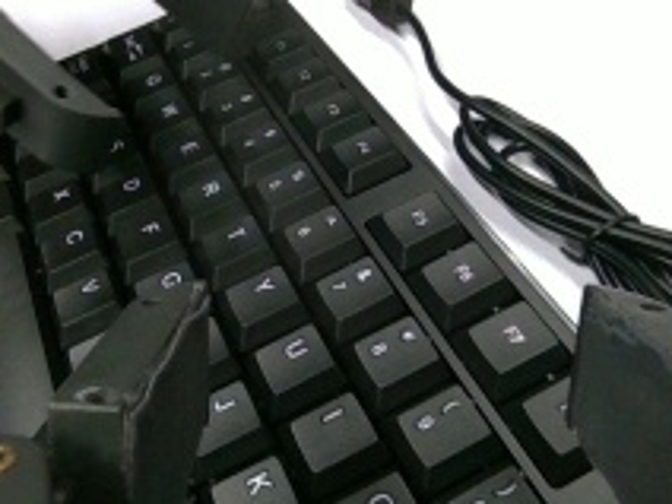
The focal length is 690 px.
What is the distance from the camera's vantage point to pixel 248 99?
204 millimetres

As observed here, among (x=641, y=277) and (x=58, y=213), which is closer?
(x=641, y=277)

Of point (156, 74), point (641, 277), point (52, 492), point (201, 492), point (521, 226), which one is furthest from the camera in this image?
point (156, 74)

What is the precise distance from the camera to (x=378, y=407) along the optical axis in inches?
5.45

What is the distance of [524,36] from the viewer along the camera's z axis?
240mm

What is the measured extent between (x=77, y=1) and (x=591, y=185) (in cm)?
22.9

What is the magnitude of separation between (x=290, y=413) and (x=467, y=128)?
101 millimetres

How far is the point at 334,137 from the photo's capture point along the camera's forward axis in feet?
0.62

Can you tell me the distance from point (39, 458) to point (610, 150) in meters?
0.18

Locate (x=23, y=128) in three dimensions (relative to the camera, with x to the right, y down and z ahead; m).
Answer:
(-0.067, -0.027, 0.148)

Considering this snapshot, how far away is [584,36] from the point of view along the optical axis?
23.5 centimetres

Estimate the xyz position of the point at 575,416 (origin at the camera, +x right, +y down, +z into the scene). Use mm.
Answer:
(34, 23, 98)

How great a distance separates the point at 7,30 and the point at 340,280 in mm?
86

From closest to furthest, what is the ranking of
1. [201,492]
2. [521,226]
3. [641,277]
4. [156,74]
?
[201,492]
[641,277]
[521,226]
[156,74]

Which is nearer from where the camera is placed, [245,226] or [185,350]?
[185,350]

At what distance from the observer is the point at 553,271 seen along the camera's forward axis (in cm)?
17.7

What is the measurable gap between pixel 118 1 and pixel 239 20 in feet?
0.45

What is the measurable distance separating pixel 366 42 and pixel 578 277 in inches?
4.79

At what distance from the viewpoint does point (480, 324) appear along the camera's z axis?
0.14 metres

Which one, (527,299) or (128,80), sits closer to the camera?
(527,299)

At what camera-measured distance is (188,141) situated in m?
0.20

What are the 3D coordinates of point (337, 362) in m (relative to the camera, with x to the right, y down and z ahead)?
(0.000, 0.024, 0.151)

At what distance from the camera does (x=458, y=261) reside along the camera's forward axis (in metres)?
0.15
